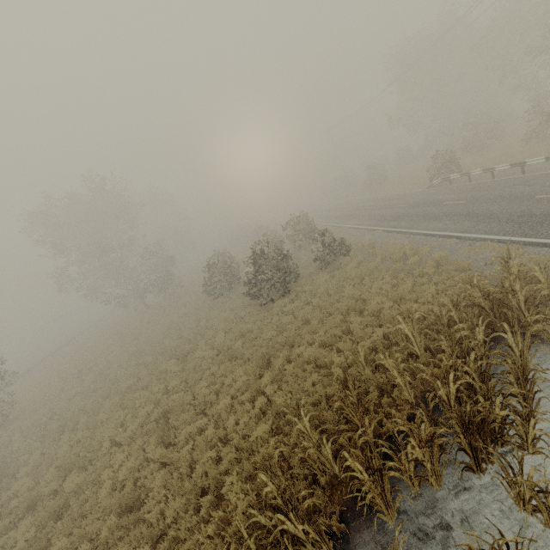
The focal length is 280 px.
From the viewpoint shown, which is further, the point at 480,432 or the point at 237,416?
the point at 237,416

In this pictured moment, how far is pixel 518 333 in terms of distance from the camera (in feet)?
18.4

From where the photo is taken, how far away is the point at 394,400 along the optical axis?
289 inches

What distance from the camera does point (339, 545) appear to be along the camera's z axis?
5.15 metres

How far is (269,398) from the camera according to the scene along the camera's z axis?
9188 millimetres

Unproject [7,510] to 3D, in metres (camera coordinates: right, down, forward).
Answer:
(-10.25, 9.03, 10.53)

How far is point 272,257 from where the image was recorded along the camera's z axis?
17000mm

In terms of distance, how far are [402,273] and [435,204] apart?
9.98 m

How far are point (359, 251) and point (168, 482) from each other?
16.0 meters

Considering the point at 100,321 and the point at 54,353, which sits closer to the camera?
the point at 54,353

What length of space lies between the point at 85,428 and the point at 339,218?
28610mm

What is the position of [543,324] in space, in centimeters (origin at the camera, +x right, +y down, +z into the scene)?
(660, 121, 676)

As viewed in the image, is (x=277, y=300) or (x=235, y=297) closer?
(x=277, y=300)

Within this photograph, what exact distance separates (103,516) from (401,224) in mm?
20620

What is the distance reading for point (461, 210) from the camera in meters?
16.0

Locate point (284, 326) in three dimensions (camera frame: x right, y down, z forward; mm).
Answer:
(478, 2474, 13305)

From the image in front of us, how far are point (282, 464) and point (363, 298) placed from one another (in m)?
8.04

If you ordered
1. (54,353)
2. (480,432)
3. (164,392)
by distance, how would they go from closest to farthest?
(480,432)
(164,392)
(54,353)

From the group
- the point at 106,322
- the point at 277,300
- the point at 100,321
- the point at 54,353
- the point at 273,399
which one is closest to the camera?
the point at 273,399
